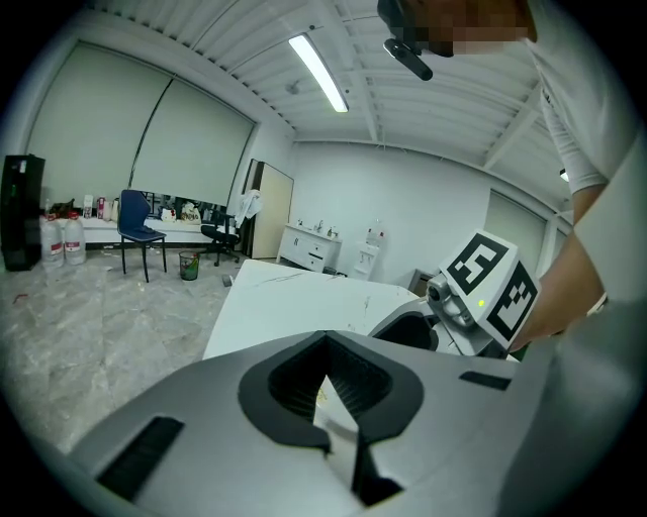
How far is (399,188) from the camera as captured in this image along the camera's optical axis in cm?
245.7

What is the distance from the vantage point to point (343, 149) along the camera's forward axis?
2.829 metres

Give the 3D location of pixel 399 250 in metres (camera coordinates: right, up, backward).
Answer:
(1.335, 0.117, -2.525)

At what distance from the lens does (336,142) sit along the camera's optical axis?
287.9 centimetres

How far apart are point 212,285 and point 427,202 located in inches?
133.99

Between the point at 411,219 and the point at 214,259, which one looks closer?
the point at 214,259

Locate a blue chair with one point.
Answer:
(137, 225)

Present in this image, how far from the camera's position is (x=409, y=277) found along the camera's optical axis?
8.094 ft

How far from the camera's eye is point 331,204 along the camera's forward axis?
3012 millimetres

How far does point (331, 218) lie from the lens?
3.028 m

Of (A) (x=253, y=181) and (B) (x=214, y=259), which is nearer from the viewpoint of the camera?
(B) (x=214, y=259)

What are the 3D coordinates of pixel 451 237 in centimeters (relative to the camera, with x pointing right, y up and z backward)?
(216.6, 33.7, -214.7)

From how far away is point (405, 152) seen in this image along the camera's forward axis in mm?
2338

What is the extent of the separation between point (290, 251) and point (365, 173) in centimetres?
210.9

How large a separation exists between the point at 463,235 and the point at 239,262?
12.512 feet

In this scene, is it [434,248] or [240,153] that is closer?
[434,248]

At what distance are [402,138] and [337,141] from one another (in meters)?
1.395

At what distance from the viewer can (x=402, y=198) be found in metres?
2.451
